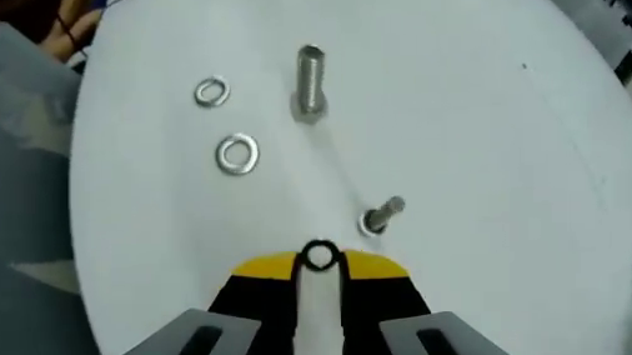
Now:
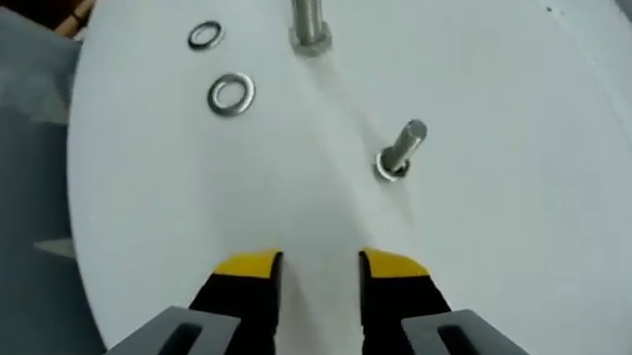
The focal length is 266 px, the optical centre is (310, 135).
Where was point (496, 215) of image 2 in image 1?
[465, 263]
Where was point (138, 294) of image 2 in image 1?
[146, 327]
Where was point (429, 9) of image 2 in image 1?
[415, 77]
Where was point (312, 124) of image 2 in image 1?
[309, 187]
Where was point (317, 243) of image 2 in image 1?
[312, 287]
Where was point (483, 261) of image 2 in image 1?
[454, 301]
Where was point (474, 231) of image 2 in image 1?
[445, 277]
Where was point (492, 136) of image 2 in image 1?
[464, 196]
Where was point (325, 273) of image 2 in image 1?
[318, 312]
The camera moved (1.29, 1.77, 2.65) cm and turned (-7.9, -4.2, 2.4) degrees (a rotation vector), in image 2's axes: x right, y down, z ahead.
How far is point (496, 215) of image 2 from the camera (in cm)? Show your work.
In image 1: (465, 263)
Lens distortion: too large to triangulate
Estimated depth ≈ 13.4 cm
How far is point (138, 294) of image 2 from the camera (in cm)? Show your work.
In image 1: (146, 327)
Lens distortion: too large to triangulate
Estimated depth ≈ 12.9 cm
